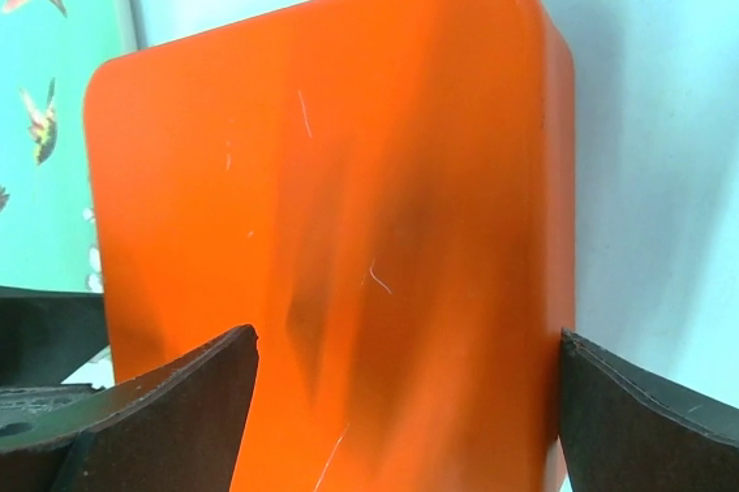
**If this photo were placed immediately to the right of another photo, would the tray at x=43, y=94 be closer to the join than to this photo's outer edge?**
yes

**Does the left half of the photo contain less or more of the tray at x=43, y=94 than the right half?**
more

